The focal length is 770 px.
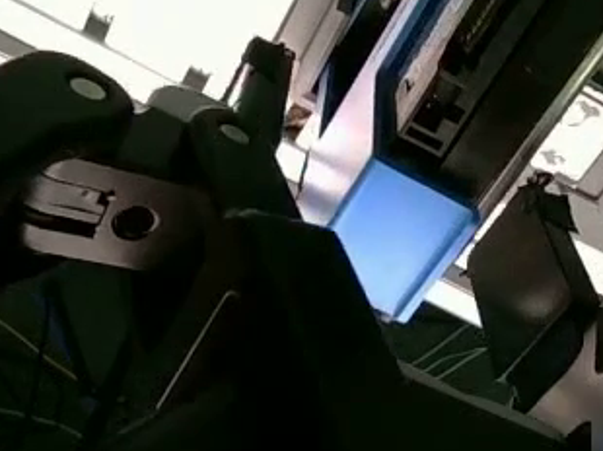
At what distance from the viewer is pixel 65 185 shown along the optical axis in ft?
0.317

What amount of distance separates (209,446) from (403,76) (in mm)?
89

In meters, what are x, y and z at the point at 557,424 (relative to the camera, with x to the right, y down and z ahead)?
(0.039, 0.030, 0.115)

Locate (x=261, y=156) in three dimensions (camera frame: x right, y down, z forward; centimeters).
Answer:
(-0.6, -1.0, 11.0)

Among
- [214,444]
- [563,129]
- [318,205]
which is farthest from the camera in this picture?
[563,129]

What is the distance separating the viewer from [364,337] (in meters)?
0.081

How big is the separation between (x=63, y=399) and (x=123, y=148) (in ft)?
4.921

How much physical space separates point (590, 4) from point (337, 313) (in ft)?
0.215

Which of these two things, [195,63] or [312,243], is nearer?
[312,243]

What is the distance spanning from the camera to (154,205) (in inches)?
3.97

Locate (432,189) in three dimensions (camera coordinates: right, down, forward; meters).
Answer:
(0.022, -0.006, 0.126)

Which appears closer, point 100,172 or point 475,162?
point 100,172

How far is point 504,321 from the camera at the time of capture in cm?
13.7

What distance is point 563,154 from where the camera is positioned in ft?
0.886

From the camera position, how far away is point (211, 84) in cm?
29.0

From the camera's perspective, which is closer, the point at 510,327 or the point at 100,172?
the point at 100,172

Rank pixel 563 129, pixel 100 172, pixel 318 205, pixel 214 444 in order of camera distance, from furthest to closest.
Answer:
pixel 563 129
pixel 318 205
pixel 100 172
pixel 214 444

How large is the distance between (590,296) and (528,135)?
0.028 meters

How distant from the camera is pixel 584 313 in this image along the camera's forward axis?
12.0 cm

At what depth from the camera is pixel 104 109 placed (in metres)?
0.100

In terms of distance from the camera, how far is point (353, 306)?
8.5 centimetres

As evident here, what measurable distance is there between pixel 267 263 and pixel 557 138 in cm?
20.9
